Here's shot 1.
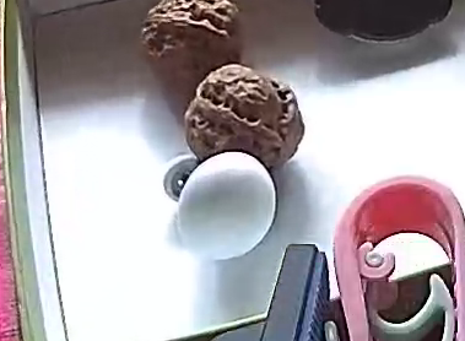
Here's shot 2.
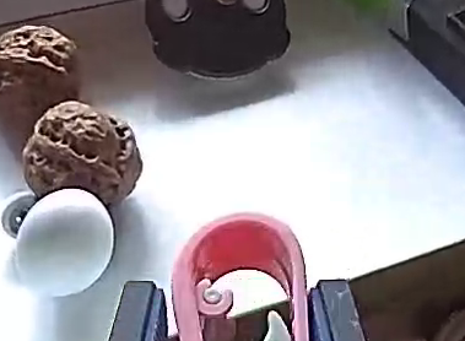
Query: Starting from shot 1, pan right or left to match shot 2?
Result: right
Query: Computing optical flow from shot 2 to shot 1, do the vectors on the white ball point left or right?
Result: right
